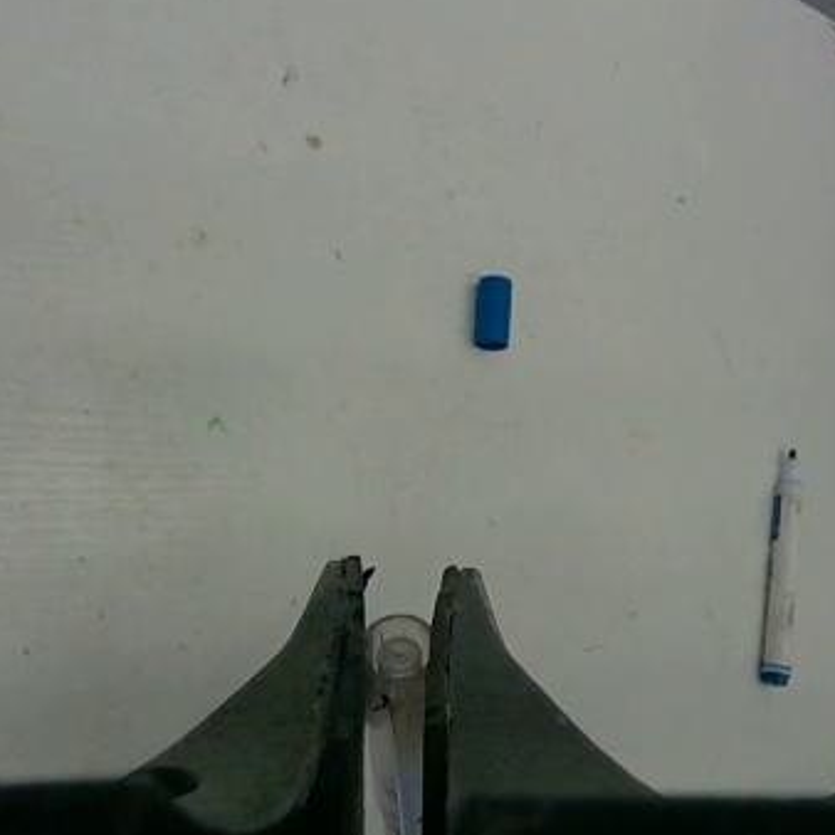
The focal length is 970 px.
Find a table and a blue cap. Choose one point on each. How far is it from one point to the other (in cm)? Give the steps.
Table: pixel (45, 317), depth ≈ 30.6 cm
Blue cap: pixel (495, 312), depth ≈ 42.4 cm
Offset across the image ≈ 14.6 cm
Depth offset = 42.4 - 30.6 = 11.8 cm
Distance = sqrt(offset across the image^2 + depth offset^2) = sqrt(14.6^2 + 11.8^2) = 18.8 cm
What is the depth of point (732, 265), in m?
0.576
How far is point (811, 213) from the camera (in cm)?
65.5
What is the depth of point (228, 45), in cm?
36.8
